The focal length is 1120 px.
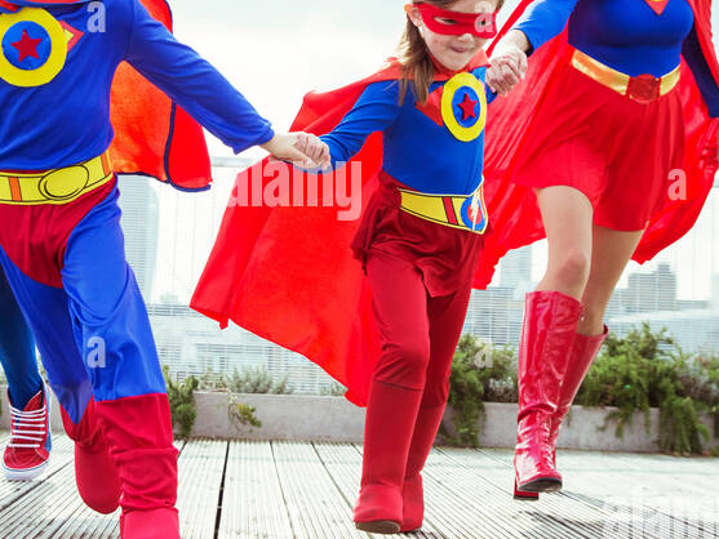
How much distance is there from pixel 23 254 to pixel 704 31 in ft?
8.49

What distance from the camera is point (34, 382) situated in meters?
3.63

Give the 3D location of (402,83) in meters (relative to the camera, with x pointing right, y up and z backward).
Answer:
(0.11, 0.49, -2.95)

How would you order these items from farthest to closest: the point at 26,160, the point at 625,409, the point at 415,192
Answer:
the point at 625,409 → the point at 415,192 → the point at 26,160

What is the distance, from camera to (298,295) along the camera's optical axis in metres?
3.41

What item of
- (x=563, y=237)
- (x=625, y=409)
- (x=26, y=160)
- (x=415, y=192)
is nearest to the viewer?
(x=26, y=160)

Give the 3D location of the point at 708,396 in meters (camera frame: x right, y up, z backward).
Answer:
(2.00, -0.73, -6.62)

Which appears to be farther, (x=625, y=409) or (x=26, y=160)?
(x=625, y=409)

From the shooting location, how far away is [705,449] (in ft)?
21.2

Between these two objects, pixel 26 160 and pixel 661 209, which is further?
pixel 661 209

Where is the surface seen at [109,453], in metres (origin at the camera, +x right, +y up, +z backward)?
(-0.55, -0.40, -2.44)

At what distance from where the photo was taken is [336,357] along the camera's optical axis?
11.2 feet

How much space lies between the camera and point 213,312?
11.0ft

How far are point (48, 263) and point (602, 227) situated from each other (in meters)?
2.24

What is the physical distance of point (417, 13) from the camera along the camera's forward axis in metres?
2.92

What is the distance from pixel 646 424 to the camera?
643 centimetres

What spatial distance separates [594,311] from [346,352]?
107cm

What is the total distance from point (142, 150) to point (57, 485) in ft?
4.00

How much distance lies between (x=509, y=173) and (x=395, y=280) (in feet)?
3.69

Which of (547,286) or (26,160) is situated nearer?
(26,160)

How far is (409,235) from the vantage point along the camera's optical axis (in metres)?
2.95

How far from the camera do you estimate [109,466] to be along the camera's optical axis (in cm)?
267

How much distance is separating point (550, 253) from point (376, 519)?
1.42 m
